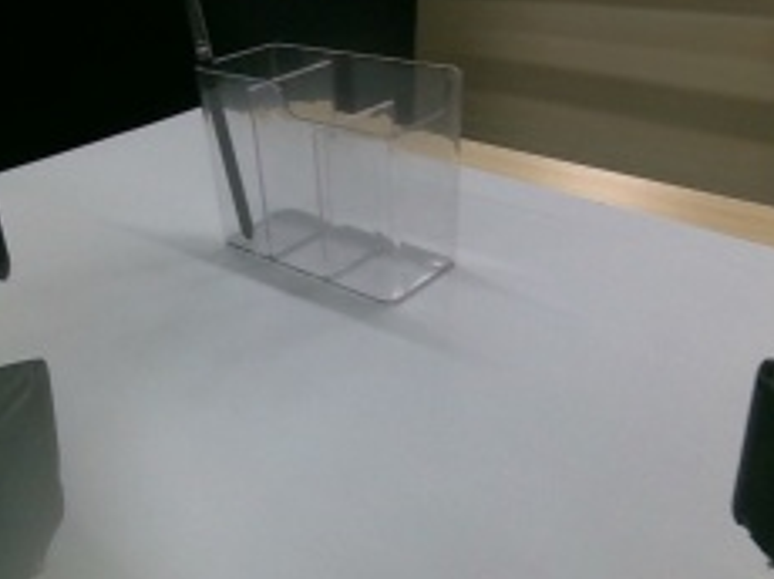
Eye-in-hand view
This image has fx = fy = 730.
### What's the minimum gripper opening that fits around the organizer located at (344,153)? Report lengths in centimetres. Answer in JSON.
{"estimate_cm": 12.6}

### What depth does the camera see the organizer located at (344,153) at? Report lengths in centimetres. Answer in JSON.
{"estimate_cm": 32.6}

